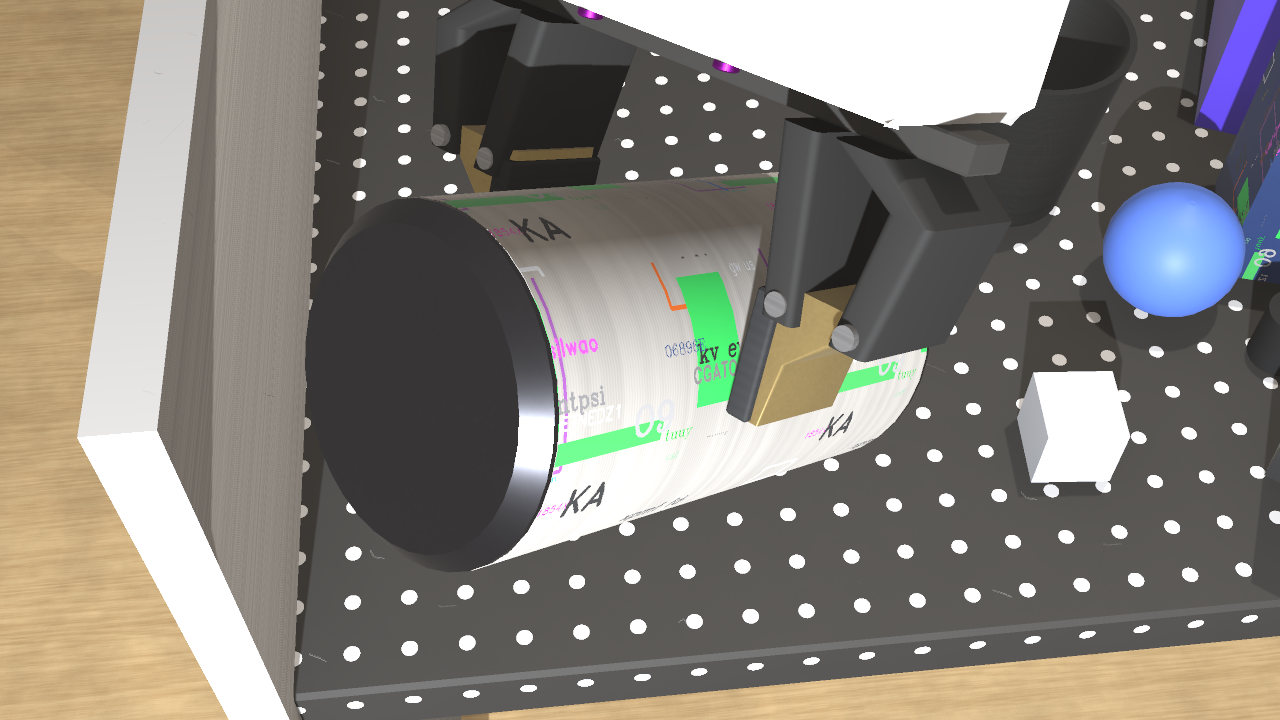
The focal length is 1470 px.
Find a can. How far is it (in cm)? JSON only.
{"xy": [556, 364], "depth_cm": 23.5}
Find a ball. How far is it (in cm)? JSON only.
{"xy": [1173, 249], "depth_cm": 59.4}
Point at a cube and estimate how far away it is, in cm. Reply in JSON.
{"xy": [1072, 426], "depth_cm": 56.2}
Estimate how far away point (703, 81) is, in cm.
72.6
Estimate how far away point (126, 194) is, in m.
0.426
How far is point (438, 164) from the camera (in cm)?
69.1
